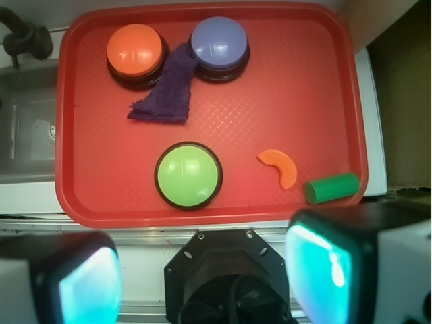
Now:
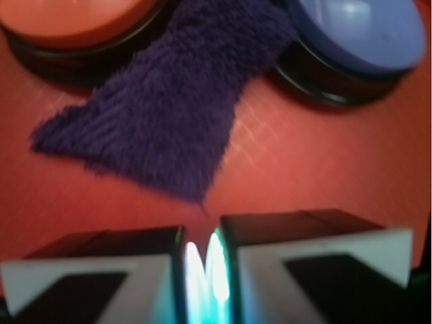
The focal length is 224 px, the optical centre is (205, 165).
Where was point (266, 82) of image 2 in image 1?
[197, 81]
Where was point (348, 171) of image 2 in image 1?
[229, 108]
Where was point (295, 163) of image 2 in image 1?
[209, 107]
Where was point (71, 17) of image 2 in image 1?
[136, 67]
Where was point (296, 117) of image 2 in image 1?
[208, 91]
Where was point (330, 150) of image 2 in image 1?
[221, 101]
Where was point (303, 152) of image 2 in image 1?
[211, 103]
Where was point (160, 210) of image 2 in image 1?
[164, 124]
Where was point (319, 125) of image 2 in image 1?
[217, 93]
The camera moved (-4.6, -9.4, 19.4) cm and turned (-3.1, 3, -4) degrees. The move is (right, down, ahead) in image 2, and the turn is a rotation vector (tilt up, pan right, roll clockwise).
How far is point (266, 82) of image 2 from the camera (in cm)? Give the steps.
In image 1: (197, 81)
Lens distortion: small
With the camera's turn undone = (197, 81) rotated by (3.1, -3, 4) degrees = (191, 66)
Disparity in x = 191 - 266 = -75 px
Pixels from centre = 191 - 205 = -14 px
Depth = (focal length × move right - pixels from centre × move ahead) / disparity = (224 × (-4.6) - (-14) × 19.4) / (-75) = (-1030.4 - (-271.6)) / (-75) = -758.8 / (-75) = 10.1 cm
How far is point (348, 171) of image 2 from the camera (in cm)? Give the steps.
In image 1: (229, 108)
Lens distortion: too large to triangulate
Depth ≈ 10.4 cm
